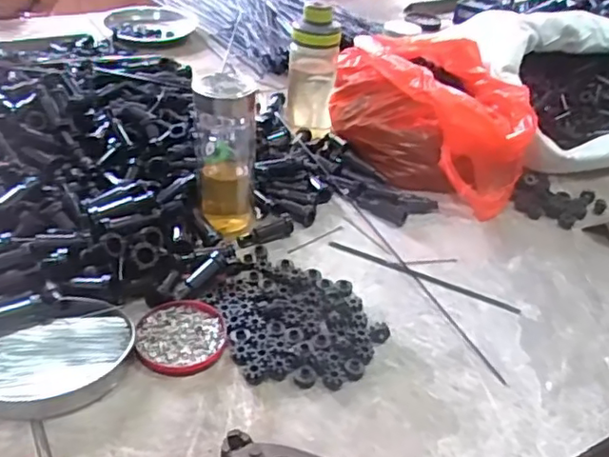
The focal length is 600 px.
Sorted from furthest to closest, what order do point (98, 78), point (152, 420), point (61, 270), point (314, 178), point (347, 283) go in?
point (98, 78) → point (314, 178) → point (347, 283) → point (61, 270) → point (152, 420)

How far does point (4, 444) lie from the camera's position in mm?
456

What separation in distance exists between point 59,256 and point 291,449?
11.15 inches

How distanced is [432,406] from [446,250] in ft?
0.732

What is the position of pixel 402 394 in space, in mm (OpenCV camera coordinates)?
(85, 145, 527)

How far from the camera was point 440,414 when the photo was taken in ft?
1.677

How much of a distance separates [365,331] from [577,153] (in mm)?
464

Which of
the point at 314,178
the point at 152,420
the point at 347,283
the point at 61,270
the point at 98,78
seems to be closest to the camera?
the point at 152,420

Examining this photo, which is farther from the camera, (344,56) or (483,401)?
(344,56)

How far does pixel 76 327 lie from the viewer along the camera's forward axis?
0.536m

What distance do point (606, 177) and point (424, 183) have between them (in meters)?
0.293

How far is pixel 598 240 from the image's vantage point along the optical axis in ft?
2.385

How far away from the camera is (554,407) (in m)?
0.524

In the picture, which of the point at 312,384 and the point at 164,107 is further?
the point at 164,107

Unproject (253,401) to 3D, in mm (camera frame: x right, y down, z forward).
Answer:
(-43, 145, 507)

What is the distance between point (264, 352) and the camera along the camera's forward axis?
53.6cm

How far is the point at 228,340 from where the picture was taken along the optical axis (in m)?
0.548

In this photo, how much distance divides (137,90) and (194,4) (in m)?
0.507

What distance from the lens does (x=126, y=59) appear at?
0.986m

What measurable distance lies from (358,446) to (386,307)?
169mm

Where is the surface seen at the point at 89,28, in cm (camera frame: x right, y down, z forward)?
(-42.5, -39.6, 119.4)

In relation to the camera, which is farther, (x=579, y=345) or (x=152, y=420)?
(x=579, y=345)

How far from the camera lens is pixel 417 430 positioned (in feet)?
1.627
